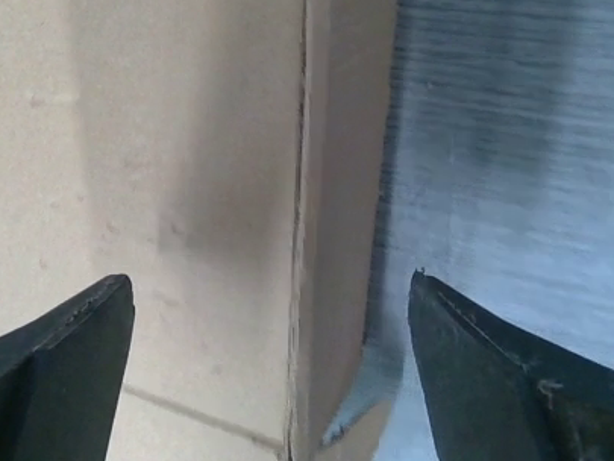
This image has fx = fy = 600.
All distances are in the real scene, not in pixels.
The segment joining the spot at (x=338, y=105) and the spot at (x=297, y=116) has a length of 0.014 meters.
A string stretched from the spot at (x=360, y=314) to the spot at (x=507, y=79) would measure 0.087 meters.
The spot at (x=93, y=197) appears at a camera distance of 0.163 meters.
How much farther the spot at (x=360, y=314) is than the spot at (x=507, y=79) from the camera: 0.033 meters.
